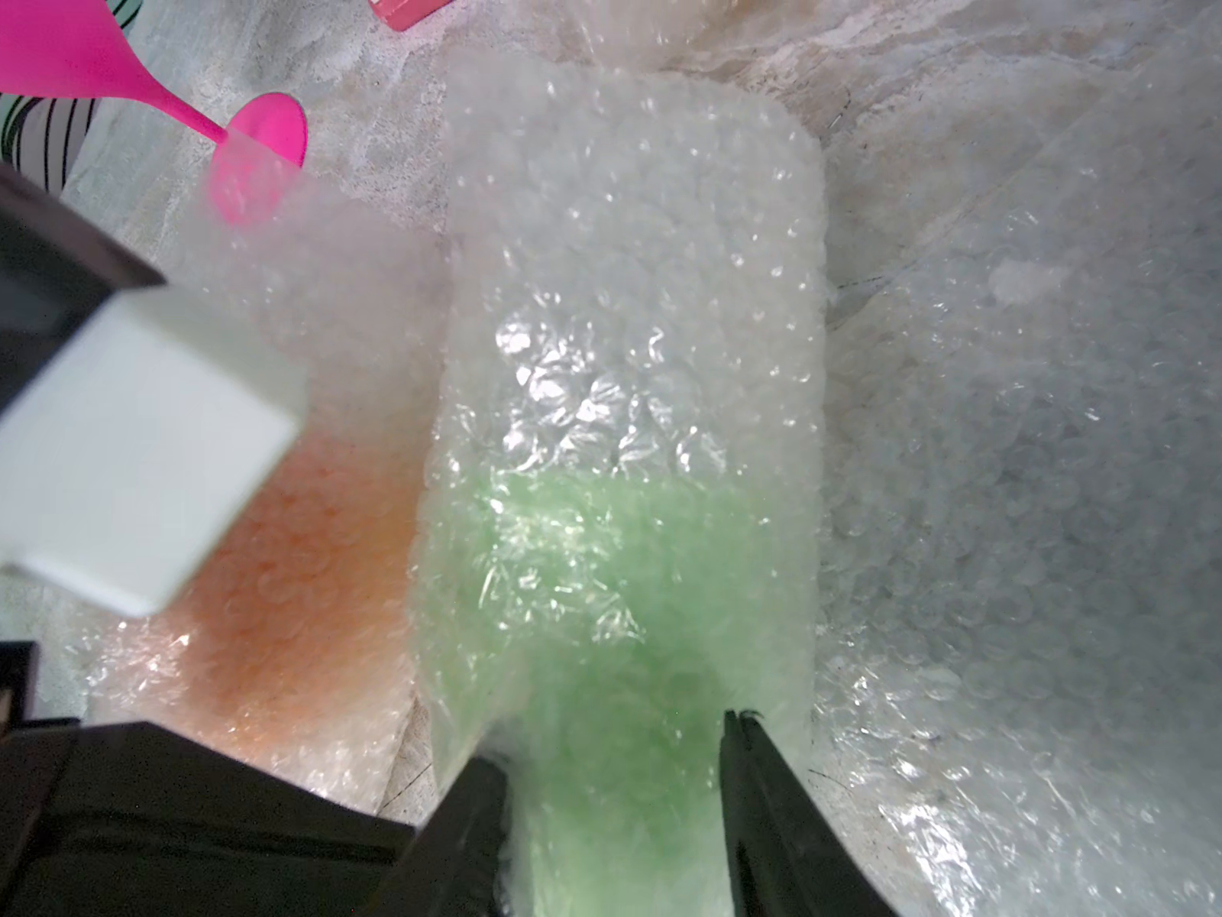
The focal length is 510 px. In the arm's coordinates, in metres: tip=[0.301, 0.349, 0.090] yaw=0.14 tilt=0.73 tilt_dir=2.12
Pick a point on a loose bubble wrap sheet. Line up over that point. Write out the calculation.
Loose bubble wrap sheet: pixel (1097, 476)
Where the gripper would land: (695, 668)
Gap right in the picture ≈ 0.112 m
Gap up in the picture ≈ 0.054 m
Picture right, in the arm's axes = (cos(yaw), sin(yaw)) = (cos(0.14), sin(0.14)) = (0.990, 0.140)
Picture up, in the arm's axes = (-sin(yaw), cos(yaw)) = (-0.140, 0.990)
Move = gap right × picture right + gap up × picture up = 0.112 × (0.990, 0.140) + 0.054 × (-0.140, 0.990) = (0.103, 0.069) m
Target = tip + move = (0.301, 0.349) + (0.103, 0.069) = (0.404, 0.418) m
Length of the move = √(0.103² + 0.069²) = 0.124 m
Lined up before the move (within 0.02 m)? 0.124 ≥ 0.02, so no
